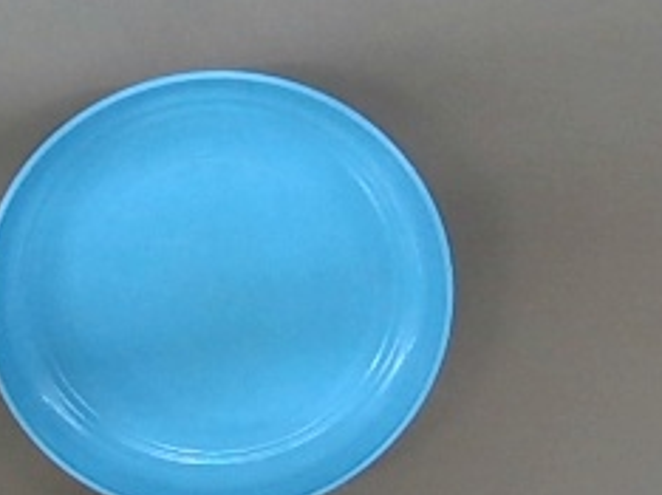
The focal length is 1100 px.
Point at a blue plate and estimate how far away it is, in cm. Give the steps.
Location: (219, 284)
Edges: (53, 458), (377, 134)
Size in pixels = sqrt((377 - 53)^2 + (458 - 134)^2) = 458 px
Physical size ≈ 19.5 cm
Depth = focal length * physical size / size in pixels = 1100 * 19.5 / 458 = 46.8 cm
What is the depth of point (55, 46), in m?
0.447
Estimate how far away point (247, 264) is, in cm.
47.4
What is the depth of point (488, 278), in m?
0.491
